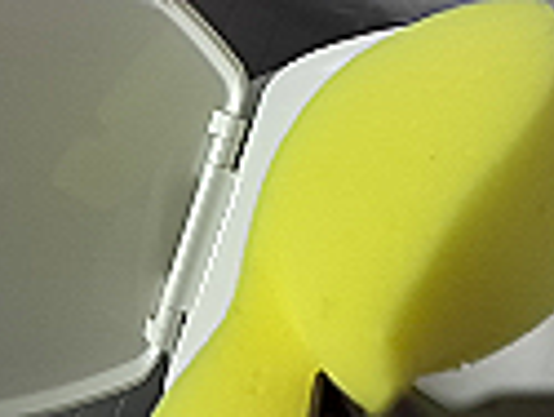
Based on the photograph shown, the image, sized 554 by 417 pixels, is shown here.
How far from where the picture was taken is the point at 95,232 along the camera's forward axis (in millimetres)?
302

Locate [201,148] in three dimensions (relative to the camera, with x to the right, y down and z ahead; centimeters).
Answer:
(-6.1, -4.9, 31.8)

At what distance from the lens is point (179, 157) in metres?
0.313

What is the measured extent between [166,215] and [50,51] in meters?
0.139

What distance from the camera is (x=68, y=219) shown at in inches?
11.40

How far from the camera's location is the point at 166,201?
32.0 cm

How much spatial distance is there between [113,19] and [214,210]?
152 mm

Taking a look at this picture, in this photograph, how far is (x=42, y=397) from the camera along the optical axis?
310 millimetres

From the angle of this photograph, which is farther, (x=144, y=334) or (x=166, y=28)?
(x=144, y=334)

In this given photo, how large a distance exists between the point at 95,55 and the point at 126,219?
0.121m

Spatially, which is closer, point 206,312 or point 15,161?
point 15,161

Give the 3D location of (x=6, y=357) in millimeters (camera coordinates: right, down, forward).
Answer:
(-204, 112, 294)

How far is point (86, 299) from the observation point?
0.313 metres

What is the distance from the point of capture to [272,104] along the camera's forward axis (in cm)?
29.6

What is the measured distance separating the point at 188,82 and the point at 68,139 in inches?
3.71

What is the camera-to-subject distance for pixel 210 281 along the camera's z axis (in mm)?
322

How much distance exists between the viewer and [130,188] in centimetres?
30.3

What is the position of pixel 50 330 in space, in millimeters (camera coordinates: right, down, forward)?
(-177, 96, 306)

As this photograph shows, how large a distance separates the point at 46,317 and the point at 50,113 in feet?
0.511

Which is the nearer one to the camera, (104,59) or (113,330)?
(104,59)

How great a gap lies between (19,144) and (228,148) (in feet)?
0.464
